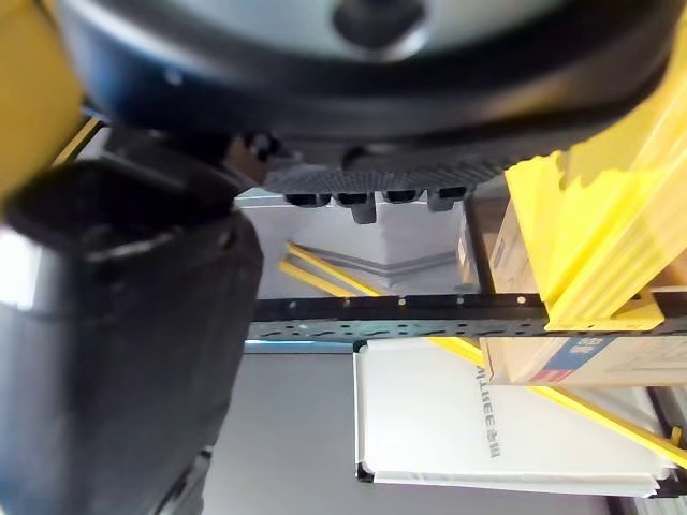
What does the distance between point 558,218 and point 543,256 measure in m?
0.047

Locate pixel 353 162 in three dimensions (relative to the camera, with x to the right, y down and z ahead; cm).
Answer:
(0.1, -1.9, 6.1)

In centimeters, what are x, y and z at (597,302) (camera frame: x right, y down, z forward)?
(17.6, 2.7, 23.1)

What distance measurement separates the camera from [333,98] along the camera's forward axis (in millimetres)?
48

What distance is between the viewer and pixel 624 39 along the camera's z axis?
0.043m

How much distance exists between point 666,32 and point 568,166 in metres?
0.250

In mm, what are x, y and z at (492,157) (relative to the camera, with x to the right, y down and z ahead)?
(27, -20, 60)

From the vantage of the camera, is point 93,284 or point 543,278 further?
point 543,278

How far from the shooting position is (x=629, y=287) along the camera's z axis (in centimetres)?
20.2

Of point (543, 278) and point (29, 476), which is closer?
point (29, 476)

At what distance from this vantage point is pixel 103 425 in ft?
0.132

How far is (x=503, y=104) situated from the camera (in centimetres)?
4.8

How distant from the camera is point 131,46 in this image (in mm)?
44

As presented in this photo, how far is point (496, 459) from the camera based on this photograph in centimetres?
106.1

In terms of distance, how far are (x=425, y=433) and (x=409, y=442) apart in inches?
2.36

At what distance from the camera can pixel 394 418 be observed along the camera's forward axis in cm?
107.9

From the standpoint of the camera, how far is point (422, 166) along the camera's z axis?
64 mm

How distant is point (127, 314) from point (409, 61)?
1.87 inches

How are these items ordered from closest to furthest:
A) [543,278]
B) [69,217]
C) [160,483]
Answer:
[69,217] < [160,483] < [543,278]

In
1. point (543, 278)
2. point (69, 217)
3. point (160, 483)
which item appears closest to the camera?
point (69, 217)

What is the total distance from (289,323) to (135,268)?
0.350 meters

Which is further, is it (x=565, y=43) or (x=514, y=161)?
(x=514, y=161)

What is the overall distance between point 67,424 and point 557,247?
1.053ft
